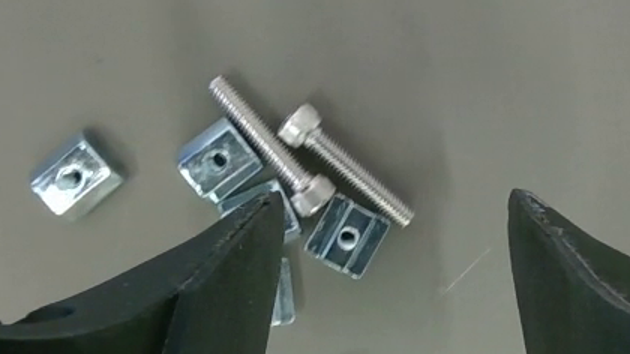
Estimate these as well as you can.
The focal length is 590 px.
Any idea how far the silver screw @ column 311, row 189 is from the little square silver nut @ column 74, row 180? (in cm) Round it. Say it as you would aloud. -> seven centimetres
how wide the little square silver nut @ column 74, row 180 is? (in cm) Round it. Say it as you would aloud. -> two centimetres
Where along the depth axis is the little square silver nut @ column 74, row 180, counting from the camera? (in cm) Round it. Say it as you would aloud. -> seventeen centimetres
